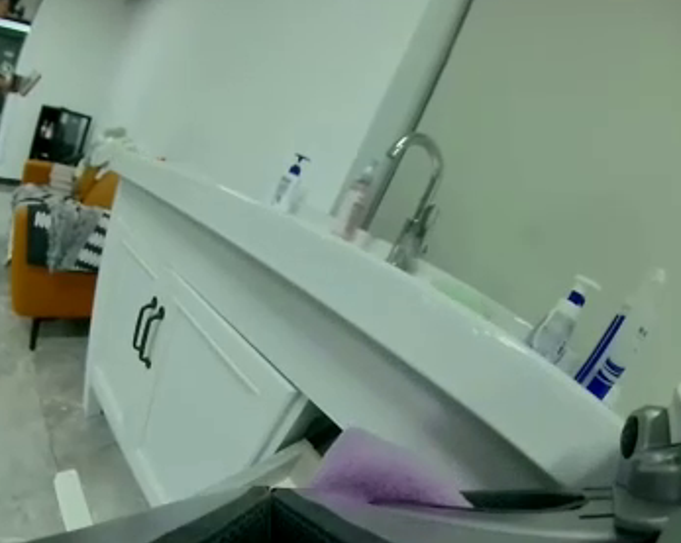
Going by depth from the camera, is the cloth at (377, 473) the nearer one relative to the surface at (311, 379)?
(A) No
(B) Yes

(B) Yes

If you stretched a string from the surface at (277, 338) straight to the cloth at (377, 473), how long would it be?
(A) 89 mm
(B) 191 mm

(B) 191 mm

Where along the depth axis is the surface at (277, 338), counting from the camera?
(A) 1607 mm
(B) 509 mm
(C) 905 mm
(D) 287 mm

(D) 287 mm

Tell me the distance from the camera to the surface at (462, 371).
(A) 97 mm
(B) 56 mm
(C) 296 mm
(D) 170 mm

(D) 170 mm

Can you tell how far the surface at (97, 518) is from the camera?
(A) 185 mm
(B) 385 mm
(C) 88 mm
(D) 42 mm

(B) 385 mm

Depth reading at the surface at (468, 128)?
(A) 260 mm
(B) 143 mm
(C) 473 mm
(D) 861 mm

(D) 861 mm

